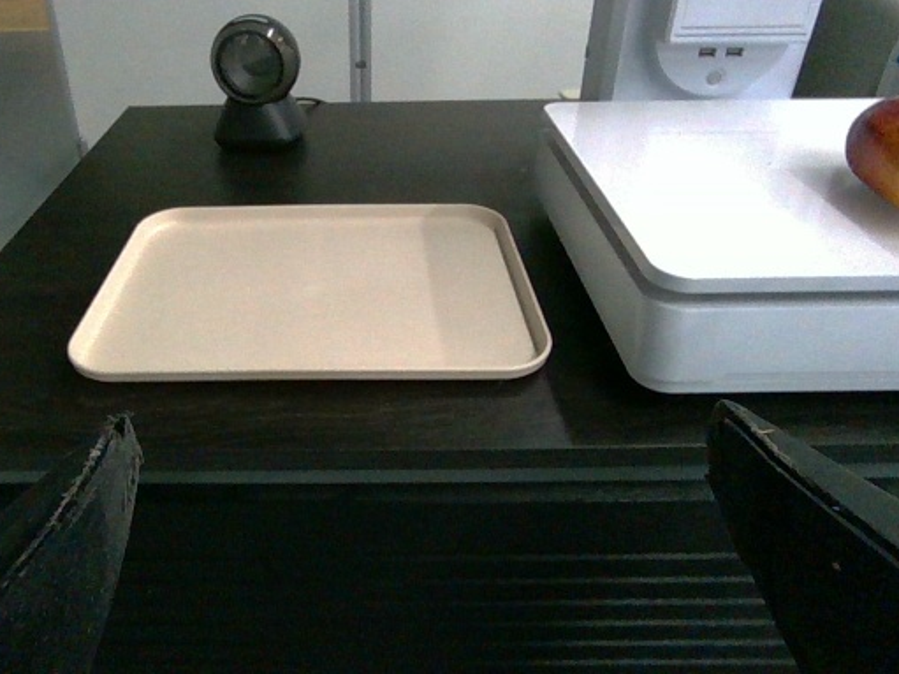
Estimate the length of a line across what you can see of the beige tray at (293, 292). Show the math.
Physical size: about 29.9 cm
Edges: (97, 294), (531, 290)
Apparent size = sqrt((531 - 97)^2 + (294 - 290)^2) = 434 px
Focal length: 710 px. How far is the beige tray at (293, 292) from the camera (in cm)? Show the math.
Depth = focal length * physical size / apparent size = 710 * 29.9 / 434 = 48.9 cm
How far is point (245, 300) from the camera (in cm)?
50.1
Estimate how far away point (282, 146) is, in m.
0.746
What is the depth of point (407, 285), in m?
0.510
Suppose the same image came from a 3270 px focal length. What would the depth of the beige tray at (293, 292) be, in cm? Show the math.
Depth = focal length * physical size / apparent size = 3270 * 29.9 / 434 = 225.3 cm
